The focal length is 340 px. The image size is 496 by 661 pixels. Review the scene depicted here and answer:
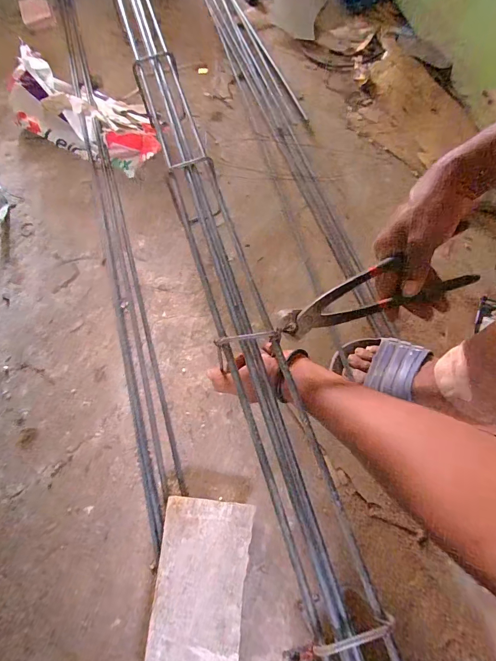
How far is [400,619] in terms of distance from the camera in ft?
1.466

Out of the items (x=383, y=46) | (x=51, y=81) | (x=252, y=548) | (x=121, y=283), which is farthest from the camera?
(x=383, y=46)

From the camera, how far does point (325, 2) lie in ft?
3.157

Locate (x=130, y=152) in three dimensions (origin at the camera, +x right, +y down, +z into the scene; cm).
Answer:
(-25.5, -38.5, 71.9)

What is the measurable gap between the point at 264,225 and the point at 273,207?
0.145 feet

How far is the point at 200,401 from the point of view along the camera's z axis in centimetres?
53.9

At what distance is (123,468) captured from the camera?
49.8 cm

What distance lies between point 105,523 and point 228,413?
22.2 cm

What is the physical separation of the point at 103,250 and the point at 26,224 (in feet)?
0.590

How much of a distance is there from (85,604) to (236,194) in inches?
26.82

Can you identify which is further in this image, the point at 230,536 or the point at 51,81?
the point at 51,81

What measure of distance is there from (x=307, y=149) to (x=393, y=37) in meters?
0.490

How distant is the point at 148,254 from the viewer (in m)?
0.632

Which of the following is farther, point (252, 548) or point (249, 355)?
point (252, 548)

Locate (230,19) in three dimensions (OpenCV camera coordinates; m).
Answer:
(-0.050, -0.867, 0.918)

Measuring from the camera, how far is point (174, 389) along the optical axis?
54.4 centimetres

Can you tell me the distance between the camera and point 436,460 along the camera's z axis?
0.255 meters

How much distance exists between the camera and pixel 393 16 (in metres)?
0.949

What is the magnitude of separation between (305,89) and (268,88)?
9.7cm

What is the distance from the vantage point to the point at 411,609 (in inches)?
17.91

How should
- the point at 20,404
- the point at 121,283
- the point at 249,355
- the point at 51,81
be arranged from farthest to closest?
the point at 51,81 → the point at 121,283 → the point at 20,404 → the point at 249,355

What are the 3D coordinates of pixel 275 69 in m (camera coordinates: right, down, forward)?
(0.069, -0.666, 0.851)
